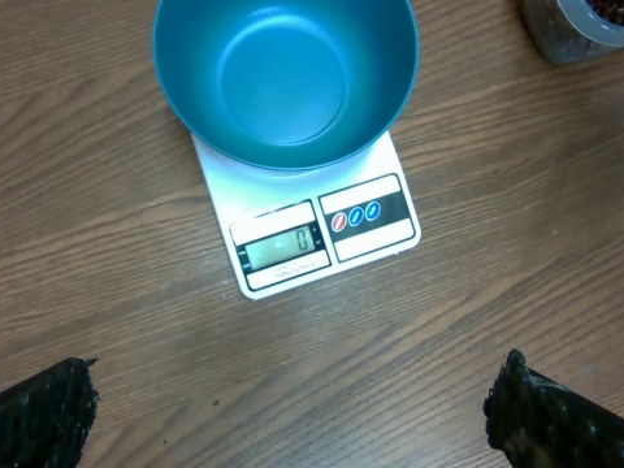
Query: Distance the end effector must still advance to draw level with the display in cm? Roughly is fine.
Result: 22
Query: how much further forward from the jaw tips to the white scale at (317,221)
(Unit: cm) Roughly is fine.
Result: 24
Query: how far is the big blue bowl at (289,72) away from the gripper tips
(Unit: cm) Roughly is fine.
Result: 28
